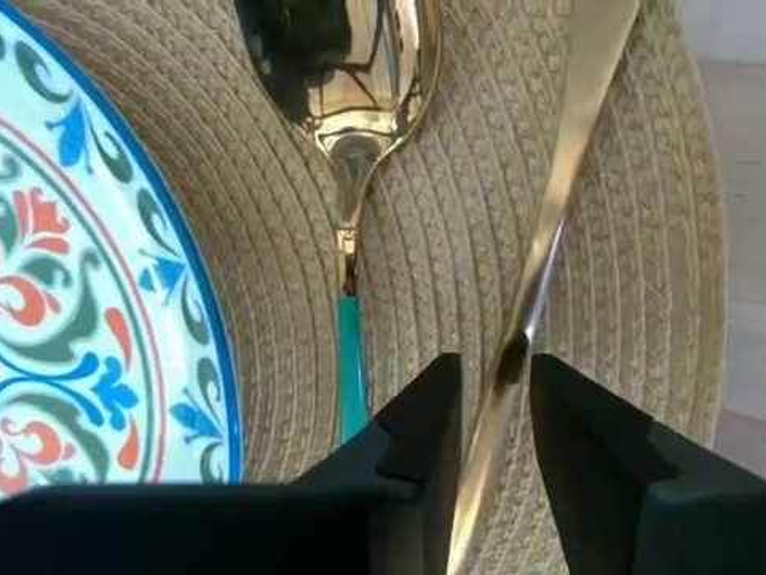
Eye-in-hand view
Suppose the gold knife at (565, 176) and the spoon at (343, 144) trade spots. Would the gold knife at (565, 176) then be the one farther right in the image?
no
From the camera's view, does putting your hand on the right side of the spoon at (343, 144) and pushing move the spoon at (343, 144) toward the gold knife at (565, 176)?
no
